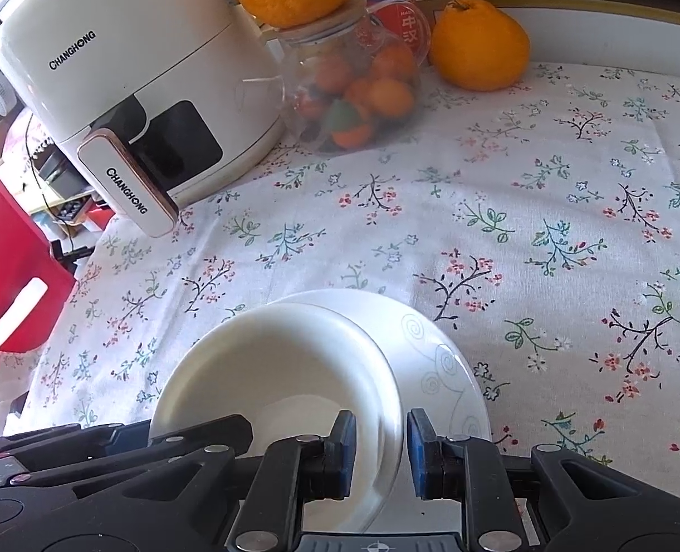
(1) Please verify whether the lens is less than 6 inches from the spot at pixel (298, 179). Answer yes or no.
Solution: No.
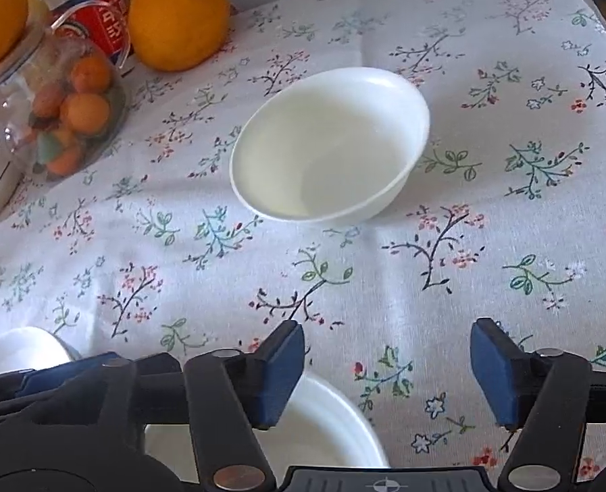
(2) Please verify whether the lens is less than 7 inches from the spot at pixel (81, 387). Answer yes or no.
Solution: Yes.
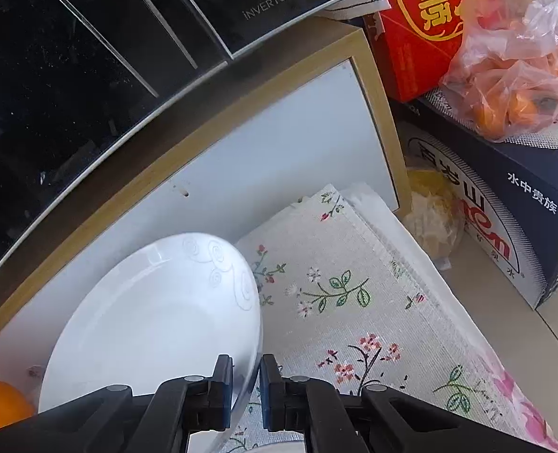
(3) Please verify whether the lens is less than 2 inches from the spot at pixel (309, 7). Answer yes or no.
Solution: No.
